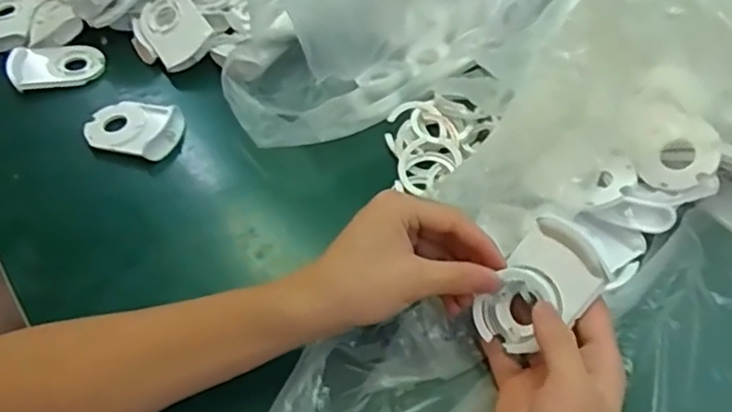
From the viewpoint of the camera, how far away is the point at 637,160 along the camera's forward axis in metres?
0.477

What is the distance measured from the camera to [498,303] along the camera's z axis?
1.346ft

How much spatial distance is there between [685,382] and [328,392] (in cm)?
22.1

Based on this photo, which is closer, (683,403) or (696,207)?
(683,403)

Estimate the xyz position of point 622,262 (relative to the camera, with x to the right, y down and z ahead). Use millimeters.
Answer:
(178, 40, 445)

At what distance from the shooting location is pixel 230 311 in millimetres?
374

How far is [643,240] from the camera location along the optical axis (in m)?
0.450

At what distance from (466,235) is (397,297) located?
0.200ft

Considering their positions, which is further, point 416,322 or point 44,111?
point 44,111

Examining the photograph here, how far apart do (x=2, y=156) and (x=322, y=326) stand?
0.356 metres

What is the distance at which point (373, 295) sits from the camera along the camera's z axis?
0.372 metres

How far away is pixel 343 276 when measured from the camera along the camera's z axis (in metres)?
0.372

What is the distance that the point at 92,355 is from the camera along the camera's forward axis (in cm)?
37.1

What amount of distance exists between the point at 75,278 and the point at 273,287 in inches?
7.28

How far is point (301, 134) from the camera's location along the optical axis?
1.711ft

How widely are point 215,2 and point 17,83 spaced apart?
20.1 centimetres

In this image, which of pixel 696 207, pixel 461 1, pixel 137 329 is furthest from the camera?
pixel 461 1

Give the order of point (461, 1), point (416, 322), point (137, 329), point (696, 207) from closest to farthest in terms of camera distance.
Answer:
1. point (137, 329)
2. point (416, 322)
3. point (696, 207)
4. point (461, 1)

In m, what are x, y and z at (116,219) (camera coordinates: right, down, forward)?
(-0.197, 0.011, 0.506)

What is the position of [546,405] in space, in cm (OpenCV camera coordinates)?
(9.3, 10.3, 33.0)

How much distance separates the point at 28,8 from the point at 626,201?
630mm

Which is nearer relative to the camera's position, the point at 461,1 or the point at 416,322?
the point at 416,322

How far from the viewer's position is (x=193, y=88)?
0.611 meters
